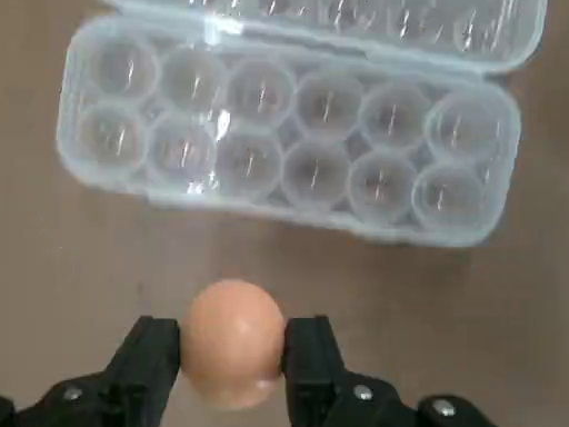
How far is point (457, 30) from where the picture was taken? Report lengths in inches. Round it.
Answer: Roughly 12 in
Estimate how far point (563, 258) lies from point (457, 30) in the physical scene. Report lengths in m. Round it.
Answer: Roughly 0.19 m
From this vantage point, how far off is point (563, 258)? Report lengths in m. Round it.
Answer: Roughly 0.34 m
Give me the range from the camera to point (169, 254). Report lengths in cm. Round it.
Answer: Roughly 33 cm
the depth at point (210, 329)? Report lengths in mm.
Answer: Roughly 128 mm
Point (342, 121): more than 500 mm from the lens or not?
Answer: No
